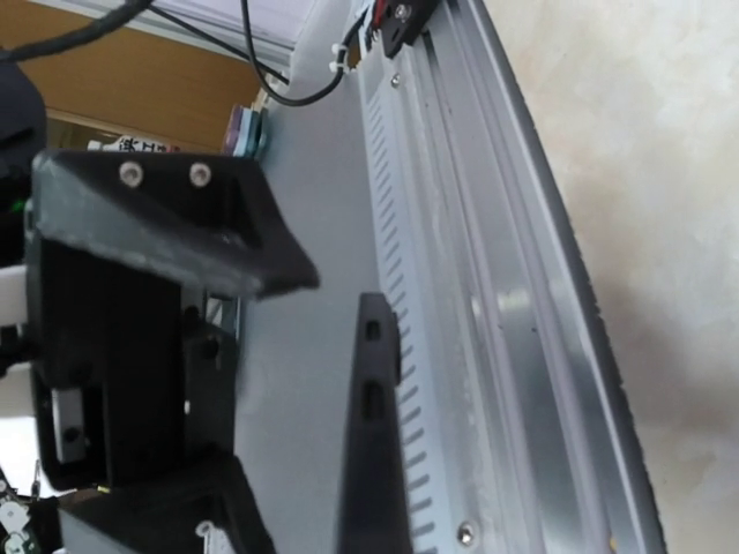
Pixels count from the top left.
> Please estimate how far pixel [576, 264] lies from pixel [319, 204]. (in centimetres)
30.1
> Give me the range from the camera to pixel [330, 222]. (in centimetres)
44.0
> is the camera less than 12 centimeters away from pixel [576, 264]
no
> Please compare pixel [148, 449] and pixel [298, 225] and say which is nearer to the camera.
pixel [148, 449]
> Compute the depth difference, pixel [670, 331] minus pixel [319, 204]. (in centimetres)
-31.6
